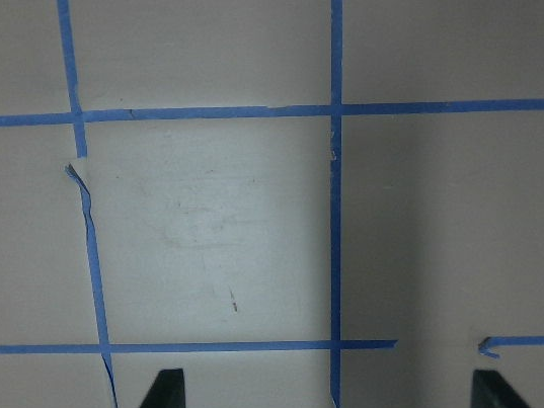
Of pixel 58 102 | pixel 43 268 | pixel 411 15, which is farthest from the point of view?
pixel 43 268

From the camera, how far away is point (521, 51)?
41.5 centimetres

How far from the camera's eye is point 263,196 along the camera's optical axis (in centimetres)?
45.4

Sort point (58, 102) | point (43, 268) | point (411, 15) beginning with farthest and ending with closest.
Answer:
point (43, 268)
point (58, 102)
point (411, 15)

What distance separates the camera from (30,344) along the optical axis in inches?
19.69

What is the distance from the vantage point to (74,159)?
455 mm

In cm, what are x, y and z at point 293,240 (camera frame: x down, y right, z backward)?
(3.6, 2.1, -46.2)

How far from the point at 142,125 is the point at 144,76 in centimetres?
4.4

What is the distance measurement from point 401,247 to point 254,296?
0.156 metres

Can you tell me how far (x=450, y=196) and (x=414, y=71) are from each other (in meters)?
0.124

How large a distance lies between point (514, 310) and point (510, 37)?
26.6 cm

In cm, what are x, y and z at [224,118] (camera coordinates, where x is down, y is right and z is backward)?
(-7.9, -4.4, -44.0)

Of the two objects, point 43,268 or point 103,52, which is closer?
point 103,52

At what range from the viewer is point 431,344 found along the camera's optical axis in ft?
1.575

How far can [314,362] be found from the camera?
49.0 cm

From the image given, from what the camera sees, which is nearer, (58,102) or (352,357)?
(58,102)

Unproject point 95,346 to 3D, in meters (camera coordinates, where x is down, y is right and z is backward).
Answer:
(0.150, -0.185, -0.498)

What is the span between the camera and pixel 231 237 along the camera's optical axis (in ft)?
1.525

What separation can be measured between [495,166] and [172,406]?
400mm

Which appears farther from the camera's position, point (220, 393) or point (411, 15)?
point (220, 393)

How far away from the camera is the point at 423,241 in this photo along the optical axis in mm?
457

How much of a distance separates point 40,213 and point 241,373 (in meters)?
0.261

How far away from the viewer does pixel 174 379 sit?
0.138 metres
